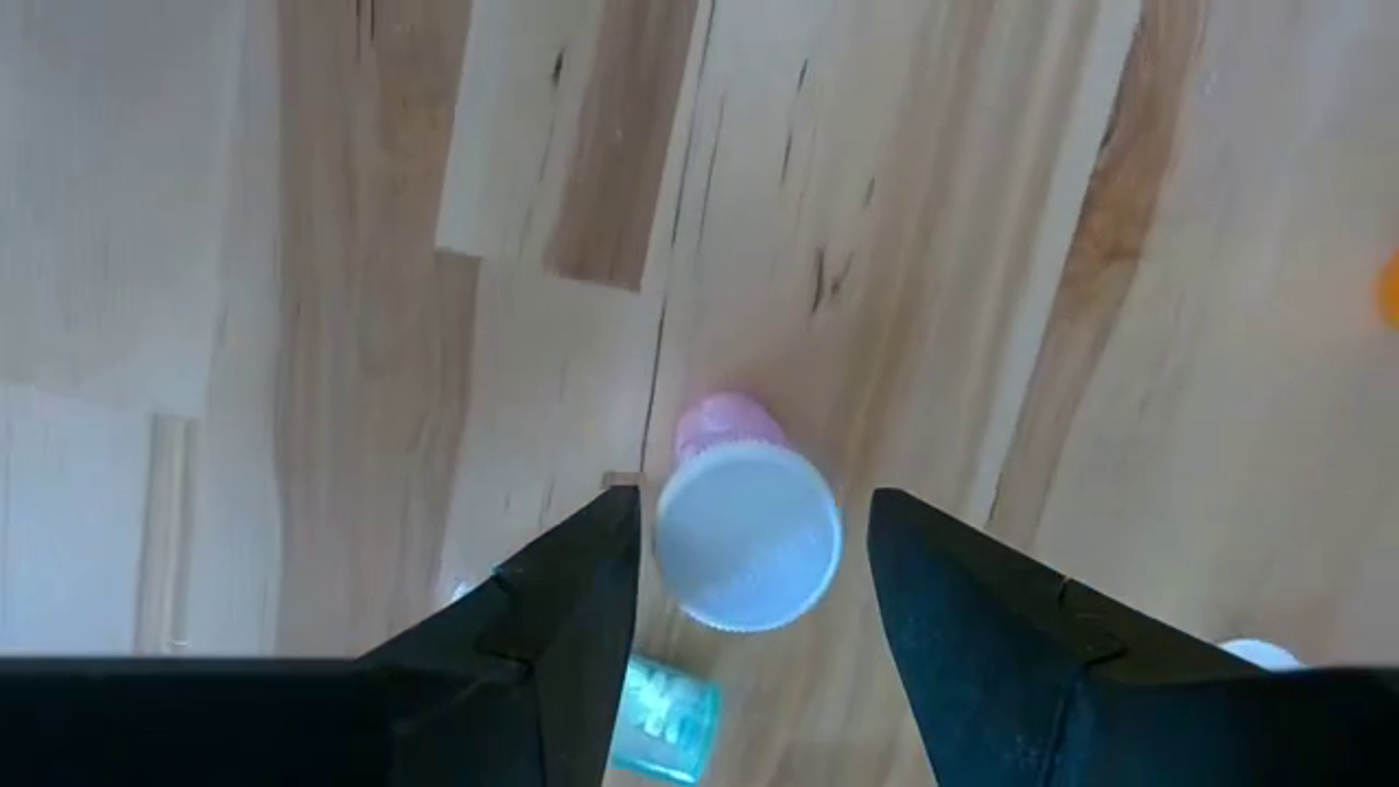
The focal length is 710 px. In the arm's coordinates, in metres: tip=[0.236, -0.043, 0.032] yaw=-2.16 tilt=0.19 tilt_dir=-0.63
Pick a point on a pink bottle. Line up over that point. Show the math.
Pink bottle: pixel (744, 525)
Going straight down, the gripper lands at: (769, 522)
Gap right in the image ≈ -0.004 m
Gap up in the image ≈ 0.003 m
Image right, in the arm's axes = (cos(yaw), sin(yaw)) = (cos(-2.16), sin(-2.16)) = (-0.556, -0.831)
Image up, in the arm's axes = (-sin(yaw), cos(yaw)) = (0.831, -0.556)
Move = gap right × image right + gap up × image up = -0.004 × (-0.556, -0.831) + 0.003 × (0.831, -0.556) = (0.005, 0.002) m
New position = tip + move = (0.236, -0.043) + (0.005, 0.002) = (0.241, -0.041) m
Distance to move = √(0.005² + 0.002²) = 0.005 m
Already lined up (within 0.02 m)? 0.005 < 0.02, so yes
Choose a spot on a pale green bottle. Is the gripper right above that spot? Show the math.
Pale green bottle: pixel (663, 715)
Going straight down, the gripper lands at: (769, 522)
Gap right in the image ≈ -0.020 m
Gap up in the image ≈ -0.059 m
Image right, in the arm's axes = (cos(yaw), sin(yaw)) = (cos(-2.16), sin(-2.16)) = (-0.556, -0.831)
Image up, in the arm's axes = (-sin(yaw), cos(yaw)) = (0.831, -0.556)
Move = gap right × image right + gap up × image up = -0.020 × (-0.556, -0.831) + (-0.059) × (0.831, -0.556) = (-0.038, 0.049) m
New position = tip + move = (0.236, -0.043) + (-0.038, 0.049) = (0.198, 0.006) m
Distance to move = √((-0.038)² + 0.049²) = 0.062 m
Lined up (within 0.02 m)? 0.062 ≥ 0.02, so no
